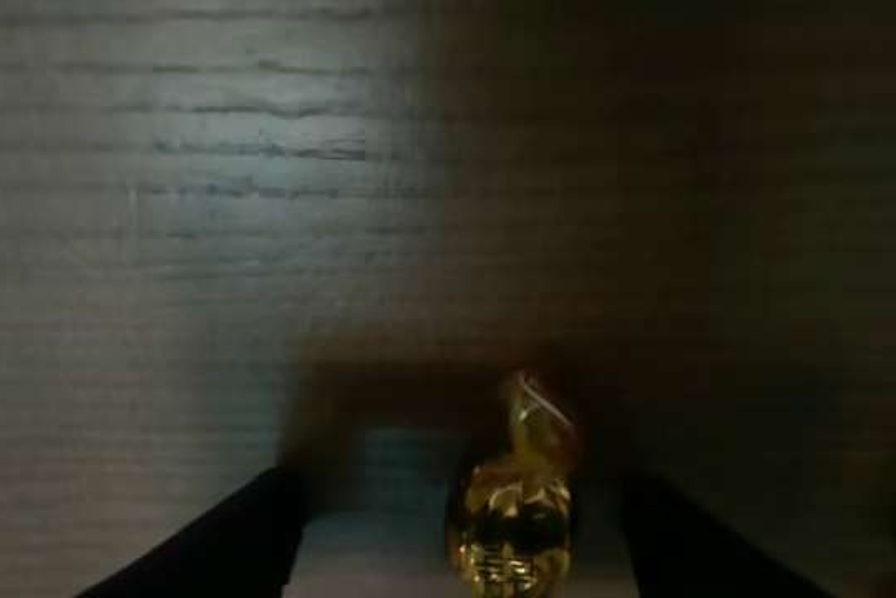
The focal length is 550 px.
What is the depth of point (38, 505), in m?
0.098
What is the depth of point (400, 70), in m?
0.075
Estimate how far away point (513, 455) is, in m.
0.083
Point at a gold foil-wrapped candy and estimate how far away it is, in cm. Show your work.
Pixel: (510, 500)
Opposite edges: (459, 480), (569, 489)
Size in the image = √((569 - 459)² + (489 - 480)²) = 110 px
Physical size ≈ 1.7 cm
Distance = focal length × physical size / size in the image = 550 × 1.7 / 110 = 8.5 cm
